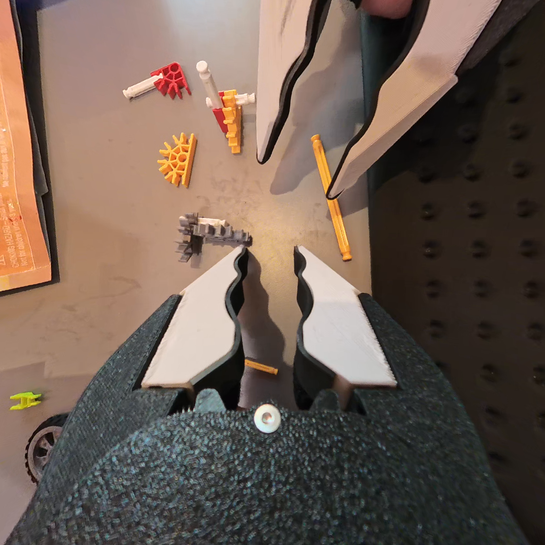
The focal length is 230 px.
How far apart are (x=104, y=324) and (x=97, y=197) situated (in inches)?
3.75

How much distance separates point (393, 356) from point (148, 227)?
17.1cm

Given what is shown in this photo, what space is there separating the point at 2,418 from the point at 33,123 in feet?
0.731

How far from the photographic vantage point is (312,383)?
72 mm

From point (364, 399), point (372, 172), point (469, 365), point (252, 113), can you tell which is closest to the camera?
point (364, 399)

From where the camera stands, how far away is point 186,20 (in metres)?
0.177

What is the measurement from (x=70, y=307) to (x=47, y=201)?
0.283 ft

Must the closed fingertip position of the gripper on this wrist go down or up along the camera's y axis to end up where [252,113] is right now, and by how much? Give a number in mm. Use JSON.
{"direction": "up", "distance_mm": 99}

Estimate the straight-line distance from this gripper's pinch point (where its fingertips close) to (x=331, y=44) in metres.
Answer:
0.152

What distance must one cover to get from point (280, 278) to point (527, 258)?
134mm

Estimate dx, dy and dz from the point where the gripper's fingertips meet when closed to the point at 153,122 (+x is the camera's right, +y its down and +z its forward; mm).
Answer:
(-91, -99, 22)

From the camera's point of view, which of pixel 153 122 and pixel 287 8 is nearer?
pixel 287 8

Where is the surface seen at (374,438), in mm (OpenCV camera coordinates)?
(21, 35, 48)

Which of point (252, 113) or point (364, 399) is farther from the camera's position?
point (252, 113)

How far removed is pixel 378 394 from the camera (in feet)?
0.198

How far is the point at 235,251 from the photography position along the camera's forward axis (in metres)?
0.124

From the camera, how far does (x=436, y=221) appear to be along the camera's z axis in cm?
12.7

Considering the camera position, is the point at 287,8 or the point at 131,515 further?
the point at 287,8

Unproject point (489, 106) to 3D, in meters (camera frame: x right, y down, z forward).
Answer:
(0.122, -0.093, 0.128)

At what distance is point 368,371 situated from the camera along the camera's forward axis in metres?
0.065

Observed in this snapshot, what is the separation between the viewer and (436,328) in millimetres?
123

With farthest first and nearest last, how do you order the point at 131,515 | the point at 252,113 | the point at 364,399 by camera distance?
the point at 252,113
the point at 364,399
the point at 131,515

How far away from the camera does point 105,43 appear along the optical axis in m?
0.183

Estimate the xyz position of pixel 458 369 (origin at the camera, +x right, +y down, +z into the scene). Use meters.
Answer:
(0.097, 0.051, 0.120)

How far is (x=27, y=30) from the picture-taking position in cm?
19.3

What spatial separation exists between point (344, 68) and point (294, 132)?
57mm

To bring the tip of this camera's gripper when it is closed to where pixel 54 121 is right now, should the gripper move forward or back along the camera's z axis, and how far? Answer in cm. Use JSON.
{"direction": "forward", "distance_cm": 3.1}
